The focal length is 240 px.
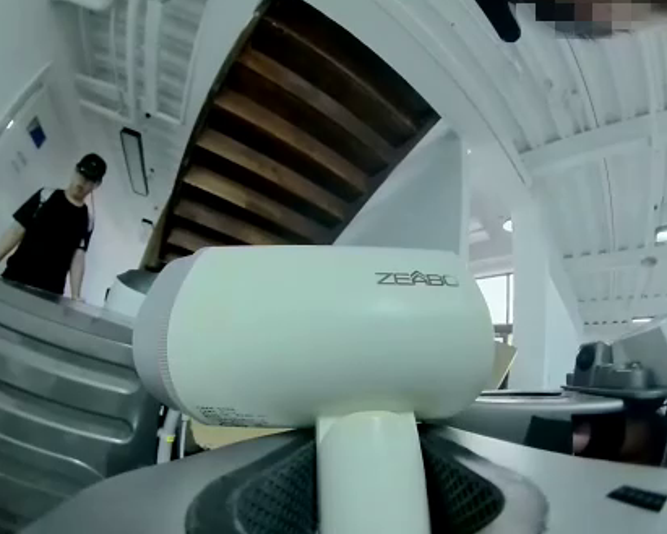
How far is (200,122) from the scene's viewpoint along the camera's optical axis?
4.383ft

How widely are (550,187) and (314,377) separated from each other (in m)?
2.570

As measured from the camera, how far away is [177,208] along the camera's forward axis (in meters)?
1.722

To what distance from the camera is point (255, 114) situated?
140.6 centimetres

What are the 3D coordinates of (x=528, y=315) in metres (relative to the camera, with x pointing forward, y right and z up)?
(1.322, 1.307, -0.294)

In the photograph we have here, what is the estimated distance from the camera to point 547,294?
1.299 metres

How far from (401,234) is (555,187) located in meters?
1.563

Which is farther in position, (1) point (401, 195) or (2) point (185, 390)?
(1) point (401, 195)

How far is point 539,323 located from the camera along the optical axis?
4.051ft

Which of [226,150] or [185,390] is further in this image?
[226,150]

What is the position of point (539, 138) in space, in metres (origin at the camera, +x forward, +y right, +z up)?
(1.386, 1.485, 1.026)

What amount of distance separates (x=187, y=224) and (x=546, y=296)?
2734 mm

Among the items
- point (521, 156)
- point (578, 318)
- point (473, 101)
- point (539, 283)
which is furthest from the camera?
point (578, 318)

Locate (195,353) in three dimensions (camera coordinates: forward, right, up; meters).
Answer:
(0.071, -0.045, -0.026)

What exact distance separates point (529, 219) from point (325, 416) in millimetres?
2189

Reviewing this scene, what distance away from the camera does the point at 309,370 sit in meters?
0.069

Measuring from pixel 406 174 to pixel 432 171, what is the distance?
0.275 meters

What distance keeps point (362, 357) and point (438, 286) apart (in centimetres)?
3.6

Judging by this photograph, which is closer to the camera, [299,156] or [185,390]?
[185,390]

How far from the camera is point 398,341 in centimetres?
7.0

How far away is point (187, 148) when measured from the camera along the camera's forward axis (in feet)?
4.639

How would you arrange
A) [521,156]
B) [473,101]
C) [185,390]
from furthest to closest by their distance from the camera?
[521,156], [473,101], [185,390]

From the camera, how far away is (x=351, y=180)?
1746mm
